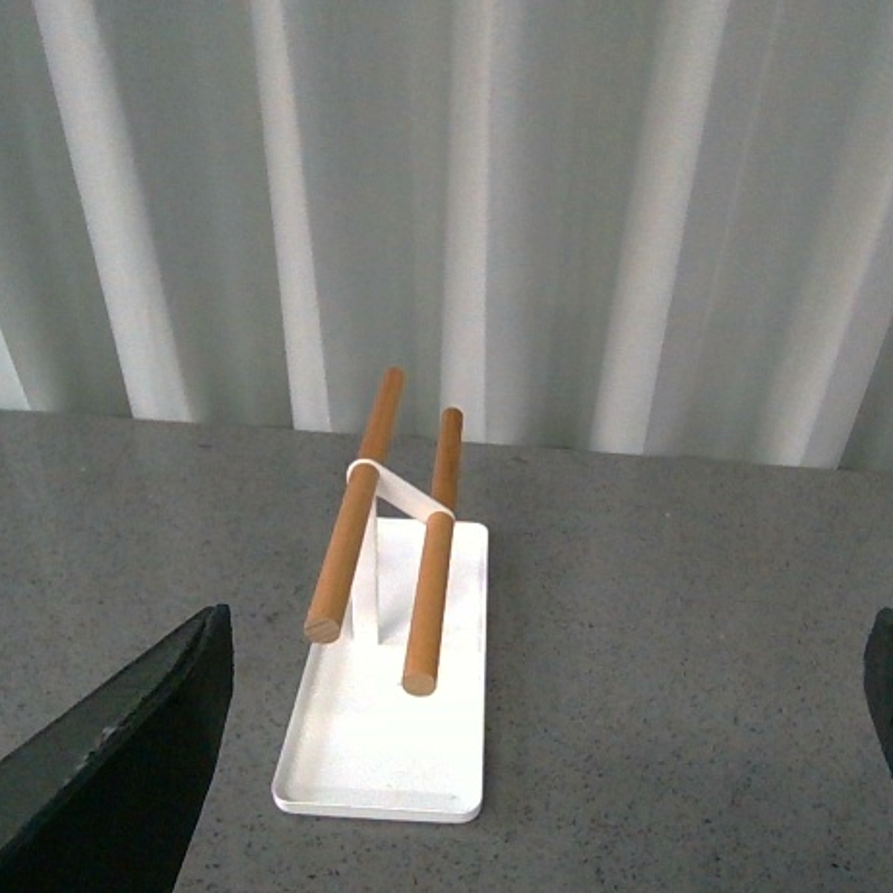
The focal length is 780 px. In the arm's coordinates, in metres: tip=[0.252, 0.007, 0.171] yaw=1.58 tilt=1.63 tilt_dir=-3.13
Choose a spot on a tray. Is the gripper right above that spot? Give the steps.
Tray: pixel (386, 744)
Going straight down, the gripper lands: below the picture
Offset right in the picture ≈ -0.048 m
Offset up in the picture ≈ 0.230 m
Picture right, in the arm's axes = (cos(yaw), sin(yaw)) = (cos(1.58), sin(1.58)) = (-0.009, 1.000)
Picture up, in the arm's axes = (-sin(yaw), cos(yaw)) = (-1.000, -0.009)
Move = offset right × picture right + offset up × picture up = -0.048 × (-0.009, 1.000) + 0.230 × (-1.000, -0.009) = (-0.230, -0.050) m
Target = tip + move = (0.252, 0.007) + (-0.230, -0.050) = (0.022, -0.043) m
Length of the move = √((-0.230)² + (-0.050)²) = 0.235 m
Lined up (within 0.02 m)? 0.235 ≥ 0.02, so no
